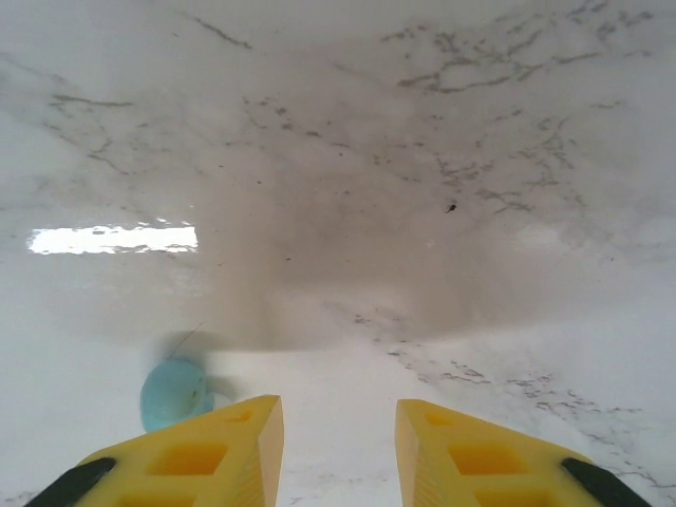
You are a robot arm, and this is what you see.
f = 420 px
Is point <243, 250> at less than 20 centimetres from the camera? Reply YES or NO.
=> YES
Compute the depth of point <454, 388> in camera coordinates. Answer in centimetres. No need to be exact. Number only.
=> 12
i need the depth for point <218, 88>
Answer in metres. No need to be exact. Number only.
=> 0.07
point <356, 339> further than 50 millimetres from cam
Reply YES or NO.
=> YES
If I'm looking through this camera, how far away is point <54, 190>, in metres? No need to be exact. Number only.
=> 0.08
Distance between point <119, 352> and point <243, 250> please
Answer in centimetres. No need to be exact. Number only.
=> 4
